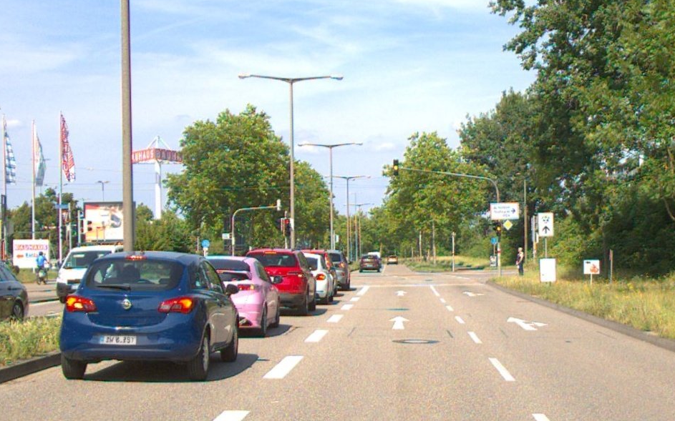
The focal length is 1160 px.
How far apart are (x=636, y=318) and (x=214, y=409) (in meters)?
13.4

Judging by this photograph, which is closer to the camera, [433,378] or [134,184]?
[433,378]

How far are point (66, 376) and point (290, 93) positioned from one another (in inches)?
1826

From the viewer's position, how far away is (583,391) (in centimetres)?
1289

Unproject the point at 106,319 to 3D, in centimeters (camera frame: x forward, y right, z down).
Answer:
(1350, -264, 120)

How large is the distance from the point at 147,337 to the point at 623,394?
5394 mm

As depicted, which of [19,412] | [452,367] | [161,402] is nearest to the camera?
[19,412]

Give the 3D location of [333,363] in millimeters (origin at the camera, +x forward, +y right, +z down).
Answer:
(16162, -56, 2042)

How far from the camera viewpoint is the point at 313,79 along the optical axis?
60141 millimetres

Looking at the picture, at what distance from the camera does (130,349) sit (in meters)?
13.4

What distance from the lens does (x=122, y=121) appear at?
78.8 ft

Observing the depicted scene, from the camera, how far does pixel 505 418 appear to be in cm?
1071

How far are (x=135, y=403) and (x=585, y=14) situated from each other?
37.3 metres

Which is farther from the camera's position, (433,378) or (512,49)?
(512,49)

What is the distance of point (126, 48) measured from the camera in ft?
79.4

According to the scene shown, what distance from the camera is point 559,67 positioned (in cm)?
4312

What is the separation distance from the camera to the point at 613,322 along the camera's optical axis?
24051mm

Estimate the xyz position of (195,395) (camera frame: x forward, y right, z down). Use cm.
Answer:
(1241, -151, 189)

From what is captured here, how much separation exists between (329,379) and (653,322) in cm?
929

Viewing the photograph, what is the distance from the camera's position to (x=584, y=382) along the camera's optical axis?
13724 mm

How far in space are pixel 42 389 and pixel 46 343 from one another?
291cm

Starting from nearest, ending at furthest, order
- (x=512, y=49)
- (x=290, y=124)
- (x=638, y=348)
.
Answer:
(x=638, y=348)
(x=512, y=49)
(x=290, y=124)

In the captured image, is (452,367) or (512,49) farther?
(512,49)
